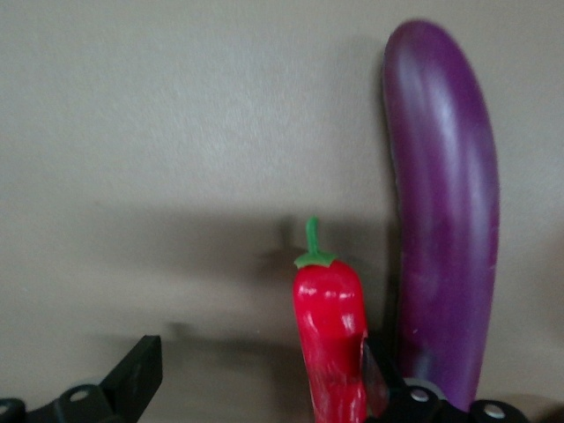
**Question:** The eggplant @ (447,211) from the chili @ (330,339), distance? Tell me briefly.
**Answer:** About 7.1 cm.

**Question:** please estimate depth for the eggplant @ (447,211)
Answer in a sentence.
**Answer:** The eggplant @ (447,211) sits about 13.7 cm away.

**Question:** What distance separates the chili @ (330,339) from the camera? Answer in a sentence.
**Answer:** It's about 14.4 cm away.

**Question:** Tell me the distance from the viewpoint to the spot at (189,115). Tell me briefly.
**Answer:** Close to 15.6 cm.

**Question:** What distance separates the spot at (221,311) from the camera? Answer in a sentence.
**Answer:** It's roughly 16.5 cm from the lens.

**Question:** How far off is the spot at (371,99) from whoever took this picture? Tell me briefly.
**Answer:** Around 16.1 cm.

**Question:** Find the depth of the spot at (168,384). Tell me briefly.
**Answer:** Depth: 16.7 cm.

